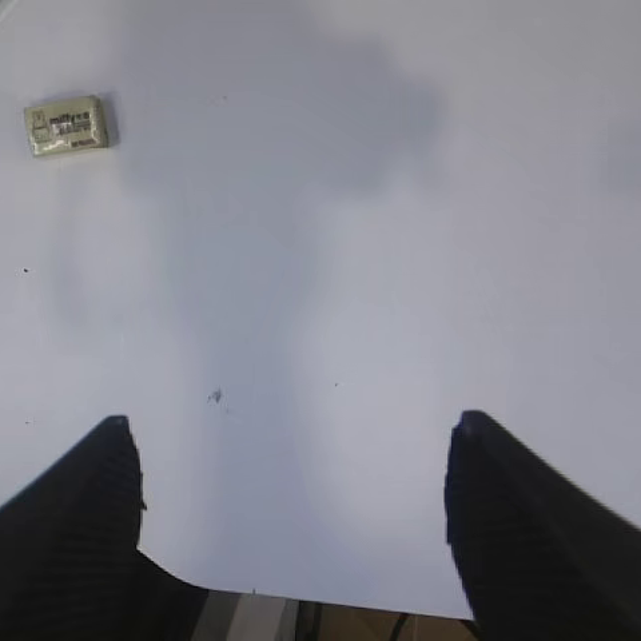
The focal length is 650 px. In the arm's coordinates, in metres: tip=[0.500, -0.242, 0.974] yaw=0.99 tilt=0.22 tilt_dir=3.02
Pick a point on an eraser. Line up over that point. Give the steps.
Eraser: pixel (67, 123)
Going straight down, the gripper lands at: (320, 262)
Offset right in the picture ≈ -0.111 m
Offset up in the picture ≈ 0.060 m
Picture right, in the arm's axes = (cos(yaw), sin(yaw)) = (cos(0.99), sin(0.99)) = (0.549, 0.836)
Picture up, in the arm's axes = (-sin(yaw), cos(yaw)) = (-0.836, 0.549)
Move = offset right × picture right + offset up × picture up = -0.111 × (0.549, 0.836) + 0.060 × (-0.836, 0.549) = (-0.111, -0.060) m
Target = tip + move = (0.500, -0.242) + (-0.111, -0.060) = (0.389, -0.302) m
Length of the move = √((-0.111)² + (-0.060)²) = 0.126 m
Lined up before the move (within 0.02 m)? 0.126 ≥ 0.02, so no
